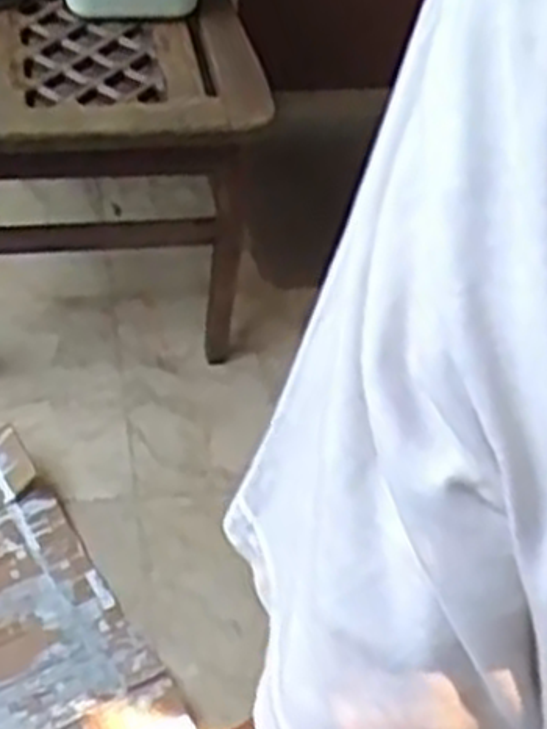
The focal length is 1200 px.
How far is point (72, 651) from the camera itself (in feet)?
4.929

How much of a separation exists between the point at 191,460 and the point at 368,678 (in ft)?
4.749

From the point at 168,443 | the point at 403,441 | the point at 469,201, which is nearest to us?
the point at 469,201

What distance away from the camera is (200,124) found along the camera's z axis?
1.491 m

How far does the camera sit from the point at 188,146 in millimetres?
1512

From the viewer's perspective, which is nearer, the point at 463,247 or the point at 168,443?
the point at 463,247

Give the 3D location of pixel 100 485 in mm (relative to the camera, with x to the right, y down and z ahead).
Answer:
(-243, 170, 1691)

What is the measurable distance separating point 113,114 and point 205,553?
59.1cm

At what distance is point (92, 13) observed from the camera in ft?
5.322

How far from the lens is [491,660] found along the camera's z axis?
0.284 m

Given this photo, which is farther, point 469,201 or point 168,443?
point 168,443

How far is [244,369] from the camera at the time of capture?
1880 millimetres

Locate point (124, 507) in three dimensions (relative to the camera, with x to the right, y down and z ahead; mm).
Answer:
(-208, 198, 1671)

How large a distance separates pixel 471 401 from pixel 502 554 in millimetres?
42

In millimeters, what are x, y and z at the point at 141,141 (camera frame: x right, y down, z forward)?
(-165, -279, 1486)

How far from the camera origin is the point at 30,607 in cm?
153.1

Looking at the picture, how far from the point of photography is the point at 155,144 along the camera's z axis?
1495 mm

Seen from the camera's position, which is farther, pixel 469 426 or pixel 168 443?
pixel 168 443

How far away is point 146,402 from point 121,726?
0.531 meters

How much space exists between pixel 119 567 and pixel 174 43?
70.0 centimetres

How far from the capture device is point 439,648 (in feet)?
0.954

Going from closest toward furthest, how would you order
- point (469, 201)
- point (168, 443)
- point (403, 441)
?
point (469, 201) < point (403, 441) < point (168, 443)

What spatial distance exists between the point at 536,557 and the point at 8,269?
5.537 ft
